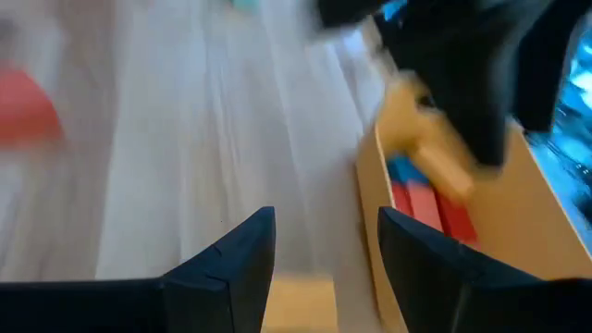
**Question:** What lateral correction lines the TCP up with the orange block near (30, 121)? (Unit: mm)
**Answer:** Left 172 millimetres

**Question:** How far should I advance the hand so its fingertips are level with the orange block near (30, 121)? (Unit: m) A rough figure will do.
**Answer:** About 0.08 metres

